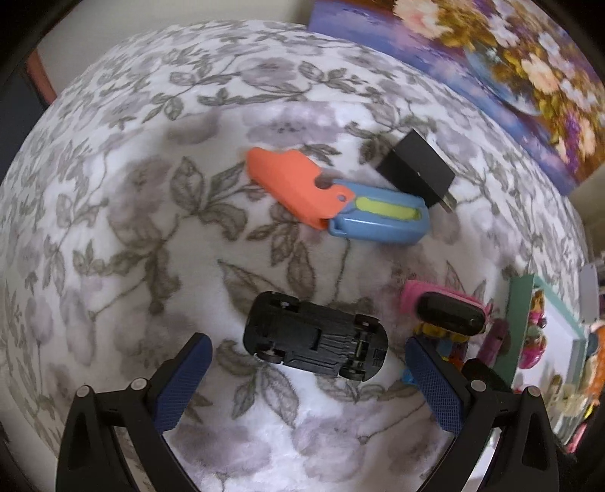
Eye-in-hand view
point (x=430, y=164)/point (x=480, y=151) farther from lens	point (x=480, y=151)
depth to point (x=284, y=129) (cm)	16
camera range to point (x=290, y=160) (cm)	13
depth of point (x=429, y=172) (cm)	14
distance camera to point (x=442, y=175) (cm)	14
